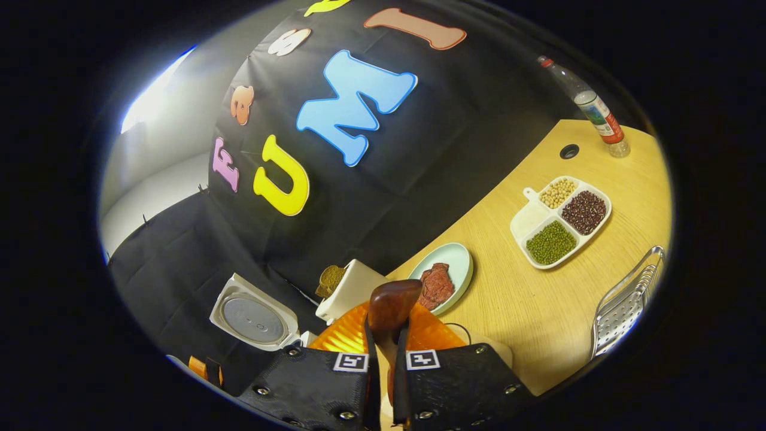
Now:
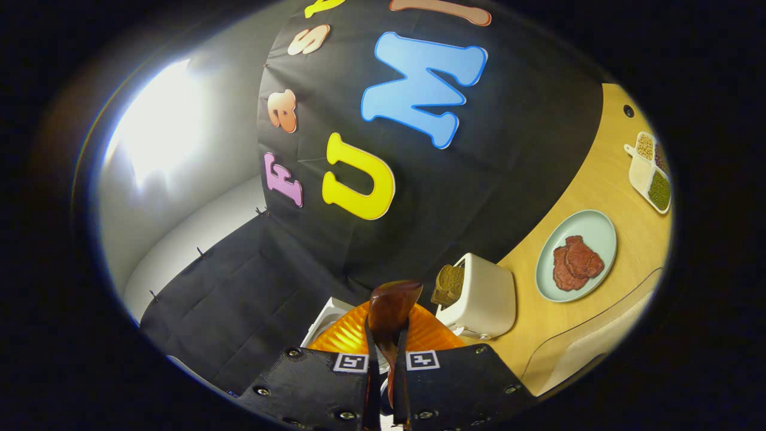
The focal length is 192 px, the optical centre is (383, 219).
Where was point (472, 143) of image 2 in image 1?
[375, 165]
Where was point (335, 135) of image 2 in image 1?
[272, 137]
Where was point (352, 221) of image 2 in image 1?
[273, 214]
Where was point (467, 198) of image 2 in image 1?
[364, 211]
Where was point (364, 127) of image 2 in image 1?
[297, 134]
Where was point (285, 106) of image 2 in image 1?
[244, 100]
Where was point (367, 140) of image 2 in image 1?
[297, 146]
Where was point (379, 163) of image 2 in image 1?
[299, 168]
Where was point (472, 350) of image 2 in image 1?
on the gripper
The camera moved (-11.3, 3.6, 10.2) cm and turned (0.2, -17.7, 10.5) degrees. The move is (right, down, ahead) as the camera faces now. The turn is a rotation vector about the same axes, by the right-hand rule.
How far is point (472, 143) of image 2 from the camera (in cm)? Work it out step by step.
In image 1: (375, 165)
Lens distortion: too large to triangulate
Depth ≈ 40.5 cm
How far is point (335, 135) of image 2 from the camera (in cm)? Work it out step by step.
In image 1: (272, 137)
Lens distortion: too large to triangulate
Depth ≈ 57.9 cm
